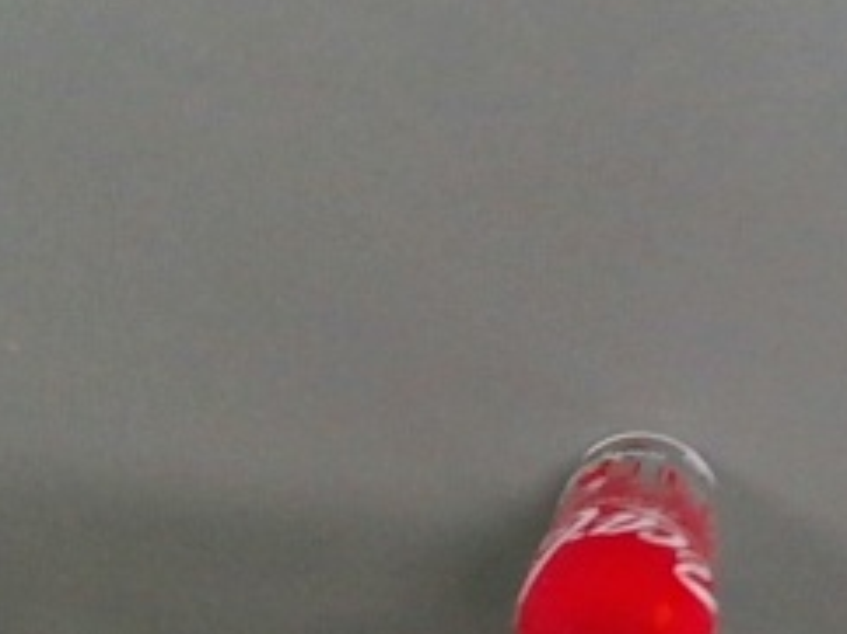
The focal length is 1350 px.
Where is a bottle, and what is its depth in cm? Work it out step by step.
Position in the image: (621, 590)
Endpoints: (516, 630), (715, 630)
Span in pixels = 715 - 516 = 199 px
True span ≈ 5.2 cm
Depth = focal length * true span / span in pixels = 1350 * 5.2 / 199 = 35.3 cm
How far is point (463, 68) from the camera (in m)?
0.428
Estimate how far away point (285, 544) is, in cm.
47.0
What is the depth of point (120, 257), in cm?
45.0
